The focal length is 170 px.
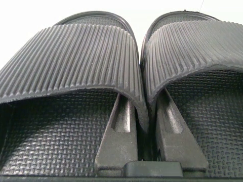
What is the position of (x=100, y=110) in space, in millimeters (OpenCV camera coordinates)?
(-11, 11, 95)

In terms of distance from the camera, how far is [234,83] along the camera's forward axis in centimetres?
10.3

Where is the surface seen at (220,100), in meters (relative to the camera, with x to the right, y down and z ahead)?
(0.061, 0.006, 0.098)

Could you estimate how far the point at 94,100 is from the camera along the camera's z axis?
99mm

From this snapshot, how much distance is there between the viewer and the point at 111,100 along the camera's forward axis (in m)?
0.10

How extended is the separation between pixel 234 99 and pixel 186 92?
0.097 feet

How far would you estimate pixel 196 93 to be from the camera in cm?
10.1

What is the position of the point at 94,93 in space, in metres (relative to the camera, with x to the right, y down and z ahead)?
(-0.016, 0.002, 0.100)

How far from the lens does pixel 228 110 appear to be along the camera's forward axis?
94 millimetres

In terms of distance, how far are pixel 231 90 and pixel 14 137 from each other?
130mm

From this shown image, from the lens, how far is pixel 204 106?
96 mm

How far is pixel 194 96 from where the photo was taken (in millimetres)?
100

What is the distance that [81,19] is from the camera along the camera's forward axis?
0.14 metres

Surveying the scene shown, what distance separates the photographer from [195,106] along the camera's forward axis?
0.317ft
